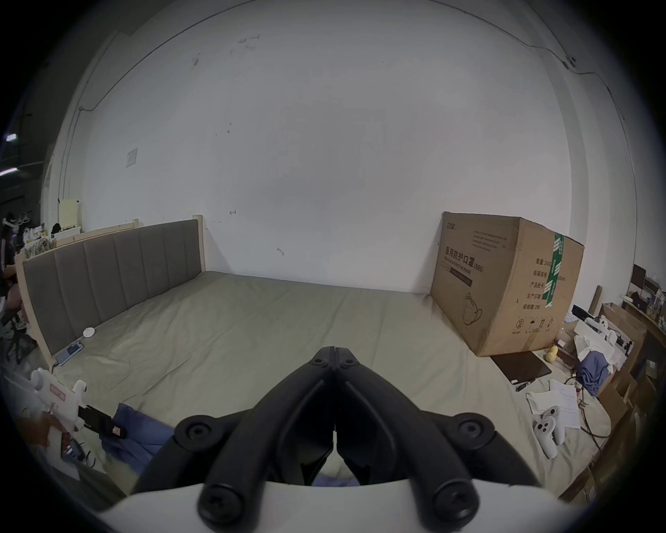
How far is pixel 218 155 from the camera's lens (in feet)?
3.335

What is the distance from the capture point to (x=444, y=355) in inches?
22.08

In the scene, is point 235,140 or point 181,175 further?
point 181,175

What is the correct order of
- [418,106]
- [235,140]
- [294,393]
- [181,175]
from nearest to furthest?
1. [294,393]
2. [418,106]
3. [235,140]
4. [181,175]

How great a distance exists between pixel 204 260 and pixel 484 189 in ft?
6.254

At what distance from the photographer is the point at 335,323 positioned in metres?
0.737

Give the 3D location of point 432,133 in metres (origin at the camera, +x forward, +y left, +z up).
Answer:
(0.868, -0.573, 0.763)

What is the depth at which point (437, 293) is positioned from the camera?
1007 mm

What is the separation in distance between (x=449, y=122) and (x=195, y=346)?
1.616 m

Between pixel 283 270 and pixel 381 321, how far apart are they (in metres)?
0.671

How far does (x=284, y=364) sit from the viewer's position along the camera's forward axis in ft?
1.641

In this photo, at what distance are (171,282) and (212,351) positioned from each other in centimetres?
69.9

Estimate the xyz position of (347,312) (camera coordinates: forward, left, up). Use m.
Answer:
(0.830, -0.062, -0.195)

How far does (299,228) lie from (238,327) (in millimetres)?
655

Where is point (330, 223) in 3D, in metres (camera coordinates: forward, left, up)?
(1.079, 0.014, 0.241)

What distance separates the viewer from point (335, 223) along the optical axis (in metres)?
1.076

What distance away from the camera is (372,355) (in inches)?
22.41

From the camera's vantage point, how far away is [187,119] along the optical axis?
37.15 inches

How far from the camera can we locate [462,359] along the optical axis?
1.747ft

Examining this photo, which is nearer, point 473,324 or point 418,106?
point 473,324

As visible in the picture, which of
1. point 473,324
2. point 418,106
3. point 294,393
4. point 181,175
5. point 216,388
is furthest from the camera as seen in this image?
point 181,175

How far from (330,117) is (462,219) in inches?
35.14

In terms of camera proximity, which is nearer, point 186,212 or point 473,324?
point 473,324
